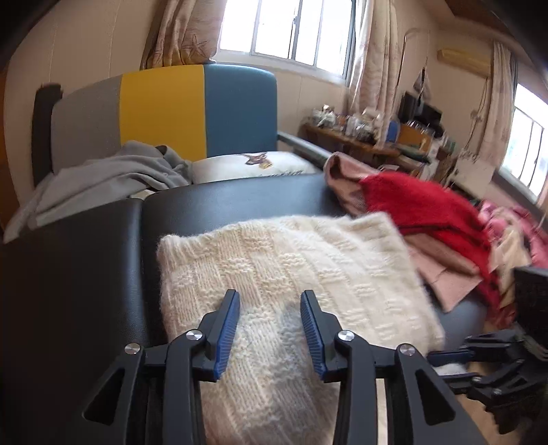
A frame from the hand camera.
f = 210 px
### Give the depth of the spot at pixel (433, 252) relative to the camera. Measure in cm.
29.0 centimetres

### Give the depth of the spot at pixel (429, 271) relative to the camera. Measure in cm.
26.1 centimetres

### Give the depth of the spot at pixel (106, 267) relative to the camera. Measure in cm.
22.2 centimetres

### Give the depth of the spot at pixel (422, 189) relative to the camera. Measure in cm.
34.7 centimetres

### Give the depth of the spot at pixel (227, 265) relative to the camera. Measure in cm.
14.1 centimetres

